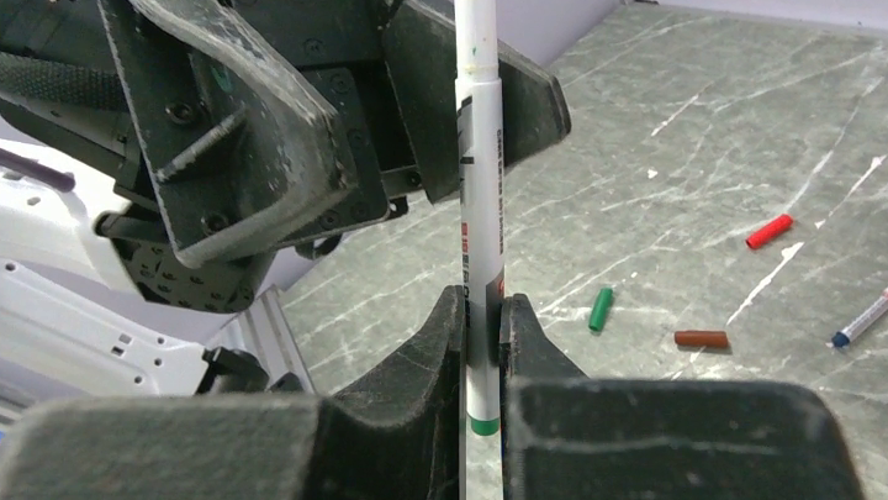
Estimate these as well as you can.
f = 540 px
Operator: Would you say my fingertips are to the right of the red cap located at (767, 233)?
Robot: nope
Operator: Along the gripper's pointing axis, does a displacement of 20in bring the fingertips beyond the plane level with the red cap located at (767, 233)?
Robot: yep
